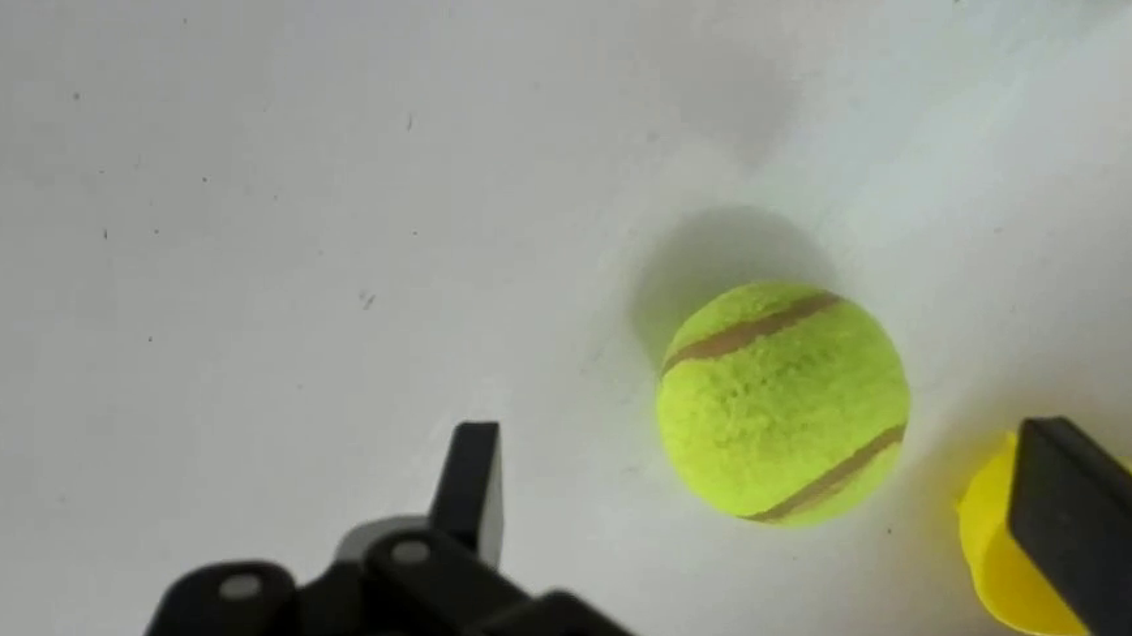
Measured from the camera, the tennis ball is 23 cm away.
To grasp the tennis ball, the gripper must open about 6 cm.
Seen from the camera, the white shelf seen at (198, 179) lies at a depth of 25 cm.
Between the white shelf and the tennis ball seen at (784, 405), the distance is 16 cm.
